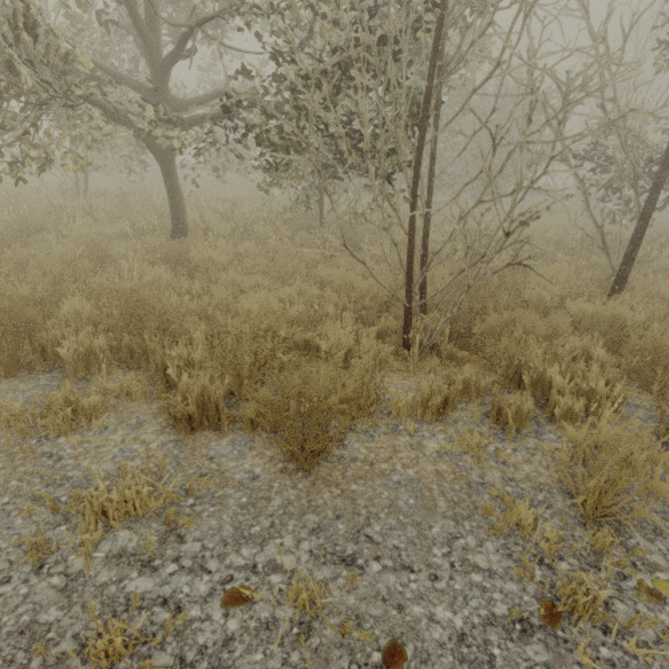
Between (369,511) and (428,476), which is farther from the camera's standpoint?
(428,476)

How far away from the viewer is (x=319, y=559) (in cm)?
211

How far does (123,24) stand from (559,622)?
10.2 m

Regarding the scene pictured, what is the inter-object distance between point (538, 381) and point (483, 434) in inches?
38.1

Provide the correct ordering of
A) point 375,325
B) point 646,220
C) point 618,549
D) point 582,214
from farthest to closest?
point 582,214
point 646,220
point 375,325
point 618,549

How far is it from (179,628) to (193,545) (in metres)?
0.43

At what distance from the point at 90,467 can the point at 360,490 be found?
1.61 metres

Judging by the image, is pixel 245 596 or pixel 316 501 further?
pixel 316 501

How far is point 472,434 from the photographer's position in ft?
10.6

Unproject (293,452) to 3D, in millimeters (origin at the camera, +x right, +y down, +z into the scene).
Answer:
(-278, 817, 2897)

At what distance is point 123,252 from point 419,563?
685 cm

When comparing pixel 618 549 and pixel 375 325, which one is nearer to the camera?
pixel 618 549

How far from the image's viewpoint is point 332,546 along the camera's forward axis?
86.4 inches

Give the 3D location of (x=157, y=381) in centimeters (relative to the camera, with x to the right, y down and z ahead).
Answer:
(-146, 40, 353)

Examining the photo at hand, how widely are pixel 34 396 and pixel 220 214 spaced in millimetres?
7066

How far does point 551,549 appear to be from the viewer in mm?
2227

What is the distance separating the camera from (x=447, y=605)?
193cm

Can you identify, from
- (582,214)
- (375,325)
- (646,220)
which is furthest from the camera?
(582,214)

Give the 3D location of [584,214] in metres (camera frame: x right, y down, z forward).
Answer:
(10.39, -4.94, 17.98)

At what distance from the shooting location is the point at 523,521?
233 cm

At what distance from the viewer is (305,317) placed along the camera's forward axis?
480 cm

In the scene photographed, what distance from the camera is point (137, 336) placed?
3.94 metres

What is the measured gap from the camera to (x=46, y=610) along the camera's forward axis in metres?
1.80
